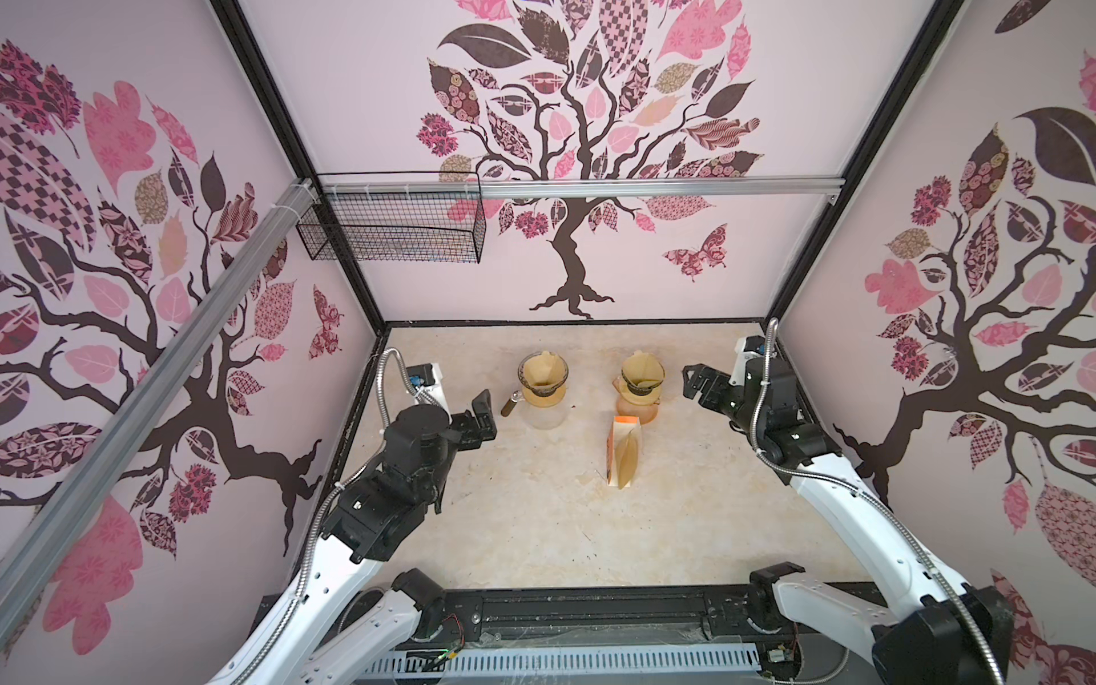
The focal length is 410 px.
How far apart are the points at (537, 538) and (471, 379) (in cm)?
44.2
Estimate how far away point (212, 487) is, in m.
0.67
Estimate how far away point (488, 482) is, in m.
0.92
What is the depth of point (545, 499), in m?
0.90
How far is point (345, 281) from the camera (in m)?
1.09
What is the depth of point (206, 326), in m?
0.62
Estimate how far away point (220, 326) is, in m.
0.64
